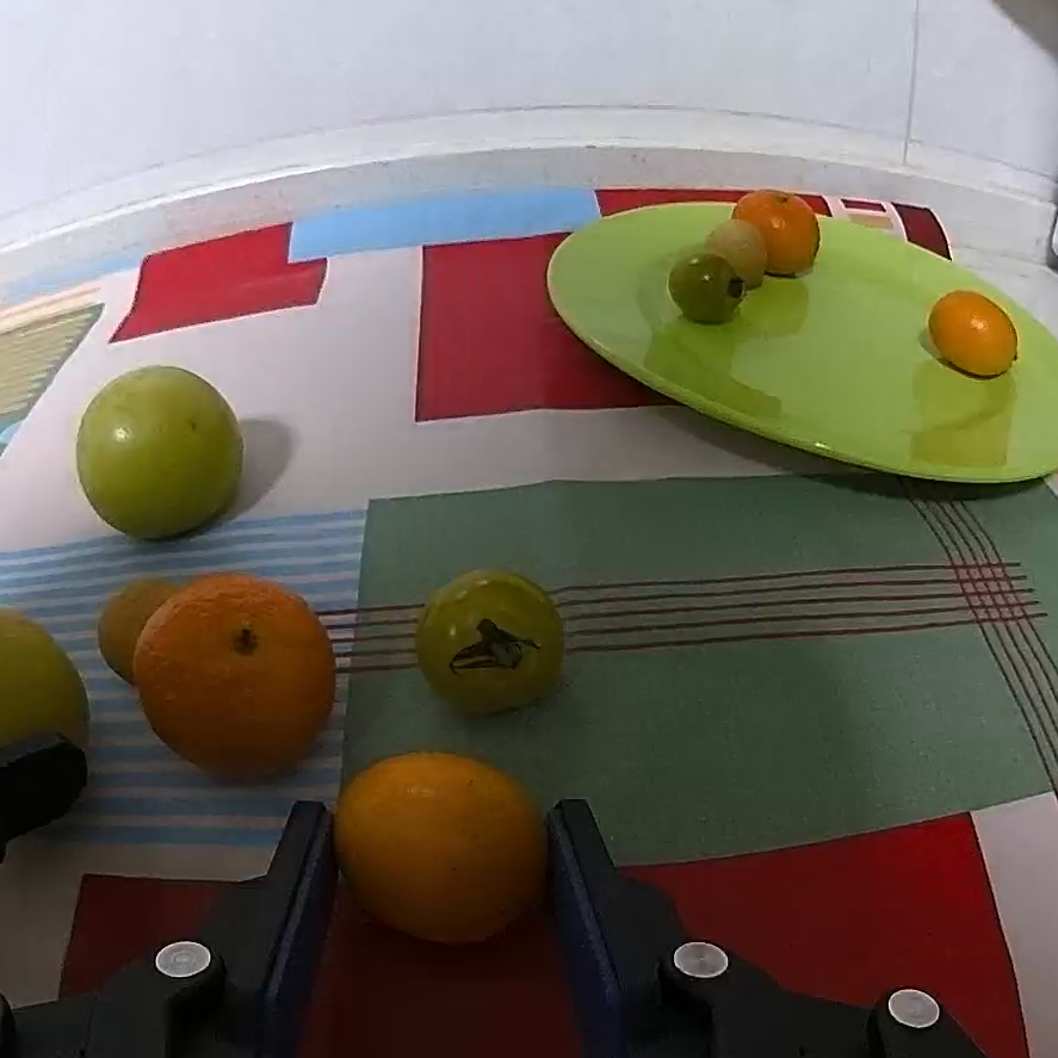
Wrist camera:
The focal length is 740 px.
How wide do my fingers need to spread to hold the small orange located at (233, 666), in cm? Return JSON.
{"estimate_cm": 4.0}

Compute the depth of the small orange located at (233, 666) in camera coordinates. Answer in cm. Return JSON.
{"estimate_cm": 12.7}

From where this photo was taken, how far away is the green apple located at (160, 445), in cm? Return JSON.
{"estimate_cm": 17.9}

